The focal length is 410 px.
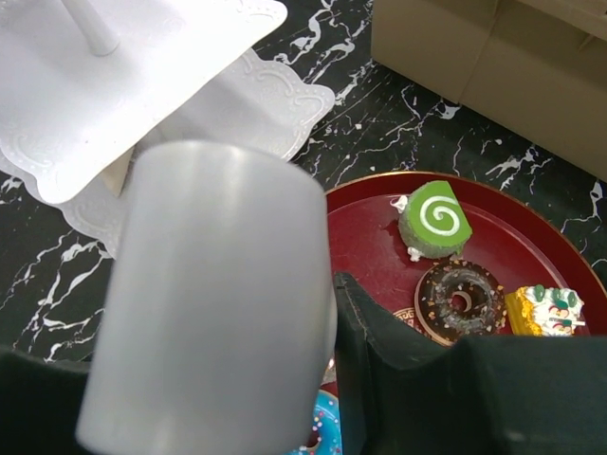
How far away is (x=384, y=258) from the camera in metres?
0.358

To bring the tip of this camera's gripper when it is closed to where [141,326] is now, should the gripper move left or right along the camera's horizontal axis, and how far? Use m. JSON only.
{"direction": "left", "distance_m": 0.022}

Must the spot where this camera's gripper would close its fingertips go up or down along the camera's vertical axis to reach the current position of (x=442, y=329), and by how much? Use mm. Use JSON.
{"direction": "down", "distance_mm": 58}

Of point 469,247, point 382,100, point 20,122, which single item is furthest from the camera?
point 382,100

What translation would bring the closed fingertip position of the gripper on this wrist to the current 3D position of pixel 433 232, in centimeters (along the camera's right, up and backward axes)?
(11.1, 1.5, -18.0)

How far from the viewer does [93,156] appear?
250 mm

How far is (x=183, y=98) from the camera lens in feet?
0.829

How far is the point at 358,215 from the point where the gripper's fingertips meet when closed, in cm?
23.2

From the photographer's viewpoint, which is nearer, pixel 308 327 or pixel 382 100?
pixel 308 327

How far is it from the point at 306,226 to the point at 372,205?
0.289m

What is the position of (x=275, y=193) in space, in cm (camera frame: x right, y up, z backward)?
(-0.6, 0.7, -8.7)

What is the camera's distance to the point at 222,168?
8.4 cm

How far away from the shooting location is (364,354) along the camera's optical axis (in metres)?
0.075

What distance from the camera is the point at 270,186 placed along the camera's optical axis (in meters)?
0.087

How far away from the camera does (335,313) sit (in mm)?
109

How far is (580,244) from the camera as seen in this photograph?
35.6 cm

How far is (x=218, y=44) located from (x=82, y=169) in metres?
0.120

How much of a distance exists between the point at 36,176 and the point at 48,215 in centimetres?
17.8

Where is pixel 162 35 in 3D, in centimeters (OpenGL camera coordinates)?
(-9.9, 13.5, -29.0)

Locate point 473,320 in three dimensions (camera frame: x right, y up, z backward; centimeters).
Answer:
(12.8, -7.0, -30.6)

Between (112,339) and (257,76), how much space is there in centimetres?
39.1

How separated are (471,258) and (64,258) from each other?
0.368 meters

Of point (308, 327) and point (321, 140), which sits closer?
point (308, 327)

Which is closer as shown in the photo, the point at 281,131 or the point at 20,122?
the point at 20,122

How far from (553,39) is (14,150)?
36.1cm

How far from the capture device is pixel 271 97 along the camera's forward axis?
0.418m

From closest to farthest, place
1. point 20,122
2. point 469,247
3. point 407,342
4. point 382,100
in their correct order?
point 407,342
point 20,122
point 469,247
point 382,100
